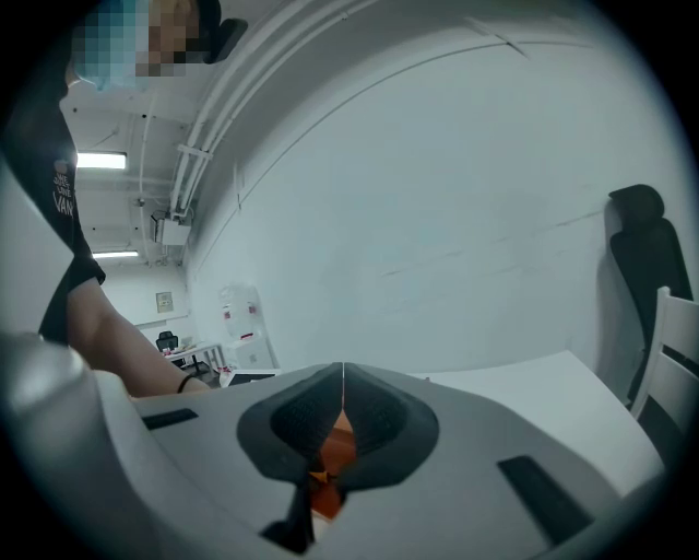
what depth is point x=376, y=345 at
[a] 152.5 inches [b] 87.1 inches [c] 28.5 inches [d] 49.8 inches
[c] 28.5 inches
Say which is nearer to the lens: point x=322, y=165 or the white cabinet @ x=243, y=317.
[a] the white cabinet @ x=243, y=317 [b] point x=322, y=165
[b] point x=322, y=165
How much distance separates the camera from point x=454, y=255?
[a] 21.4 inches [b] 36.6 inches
[a] 21.4 inches
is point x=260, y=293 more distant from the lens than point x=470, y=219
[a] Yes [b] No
[a] Yes
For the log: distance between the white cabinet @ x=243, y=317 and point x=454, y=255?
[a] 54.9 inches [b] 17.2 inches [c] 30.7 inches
[a] 54.9 inches
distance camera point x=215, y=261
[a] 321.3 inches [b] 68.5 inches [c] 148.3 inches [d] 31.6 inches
[b] 68.5 inches
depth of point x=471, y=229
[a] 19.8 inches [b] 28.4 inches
[a] 19.8 inches
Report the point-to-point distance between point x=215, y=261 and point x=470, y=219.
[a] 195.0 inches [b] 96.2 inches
[b] 96.2 inches
